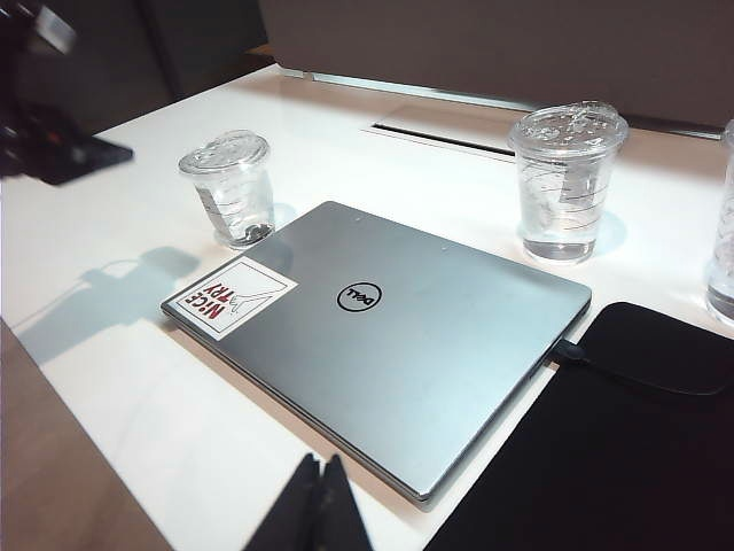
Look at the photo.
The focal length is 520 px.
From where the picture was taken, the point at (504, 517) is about 30.1 cm away.
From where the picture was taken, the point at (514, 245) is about 52.8 cm away.
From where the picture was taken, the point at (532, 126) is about 45.7 cm away.
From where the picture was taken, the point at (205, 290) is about 50.7 cm away.
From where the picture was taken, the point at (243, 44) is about 248.5 cm away.
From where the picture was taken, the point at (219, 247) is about 60.8 cm away.
